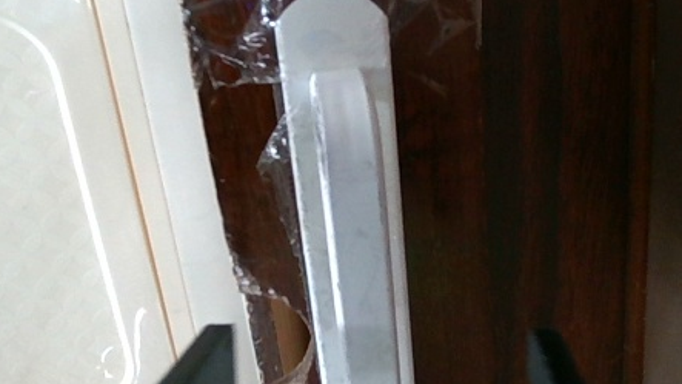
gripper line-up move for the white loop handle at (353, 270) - 0.2 inches to the left, 0.7 inches up
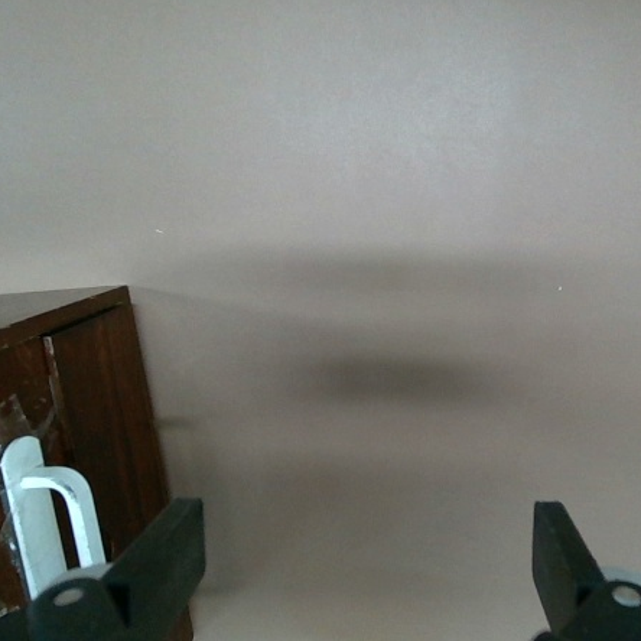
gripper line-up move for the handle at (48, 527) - 8.0 inches to the left, 4.3 inches down
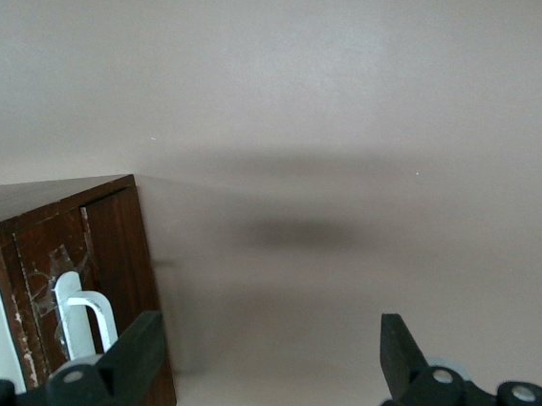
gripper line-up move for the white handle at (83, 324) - 7.5 inches to the left, 4.5 inches down
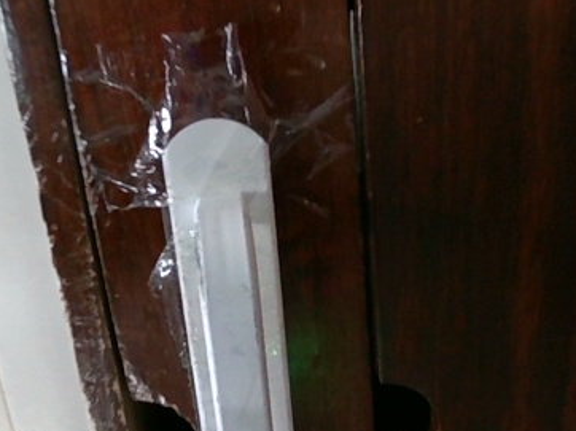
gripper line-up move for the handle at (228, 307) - 0.2 inches to the right, 1.2 inches up
